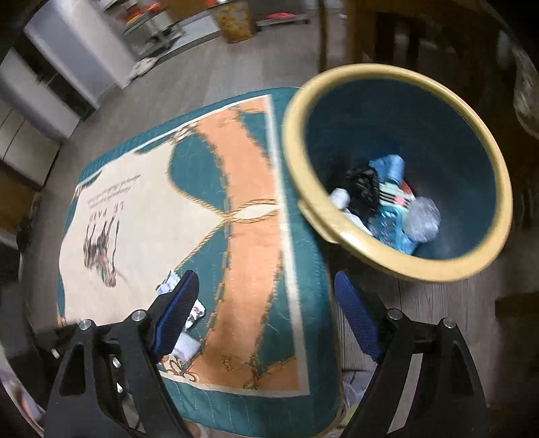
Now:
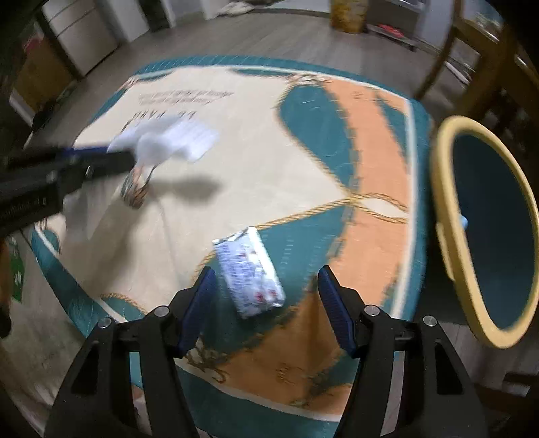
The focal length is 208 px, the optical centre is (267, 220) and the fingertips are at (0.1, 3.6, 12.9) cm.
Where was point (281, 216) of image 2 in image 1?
[187, 254]
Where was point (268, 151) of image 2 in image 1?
[170, 210]
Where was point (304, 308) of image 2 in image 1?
[220, 312]
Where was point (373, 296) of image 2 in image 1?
[267, 285]
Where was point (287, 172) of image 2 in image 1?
[183, 220]
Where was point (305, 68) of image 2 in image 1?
[182, 122]
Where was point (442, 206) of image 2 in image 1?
[296, 184]
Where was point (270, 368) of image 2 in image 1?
[218, 362]
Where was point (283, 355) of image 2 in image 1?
[221, 350]
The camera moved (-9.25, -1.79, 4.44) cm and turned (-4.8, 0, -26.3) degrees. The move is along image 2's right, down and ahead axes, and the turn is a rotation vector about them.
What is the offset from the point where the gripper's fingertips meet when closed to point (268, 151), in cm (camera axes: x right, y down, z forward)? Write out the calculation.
Same point in image 1: (170, 210)
Lens distortion: too large to triangulate
Depth by eye ≈ 17.1 cm
Right of the camera ≈ 0.1 cm
Down from the camera ≈ -6.0 cm
Offset = (right, down, depth) - fingertips = (0.1, -6.0, 17.1) - (0.1, 3.6, 12.9) = (0.0, -9.6, 4.2) cm
Between the fingers? no
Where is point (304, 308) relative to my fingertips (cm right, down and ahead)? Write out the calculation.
Same point in image 1: (220, 312)
Lens distortion: too large to triangulate
Depth by eye ≈ 12.5 cm
Right of the camera ≈ 2.4 cm
Down from the camera ≈ 5.7 cm
Offset = (right, down, depth) - fingertips = (2.4, 5.7, 12.5) - (0.1, 3.6, 12.9) = (2.3, 2.1, -0.4) cm
Between the fingers? no
